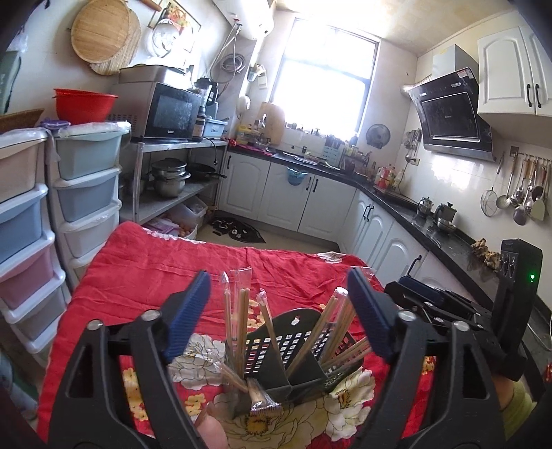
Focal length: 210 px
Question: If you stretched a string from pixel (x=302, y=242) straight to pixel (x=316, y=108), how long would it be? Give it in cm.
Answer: 153.3 cm

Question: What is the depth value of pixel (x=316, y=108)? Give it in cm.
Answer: 221.3 cm

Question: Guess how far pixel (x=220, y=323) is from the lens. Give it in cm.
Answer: 35.2 cm

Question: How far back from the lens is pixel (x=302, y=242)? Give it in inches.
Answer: 83.7 in

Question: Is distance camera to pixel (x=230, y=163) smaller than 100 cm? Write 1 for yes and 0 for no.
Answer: 0

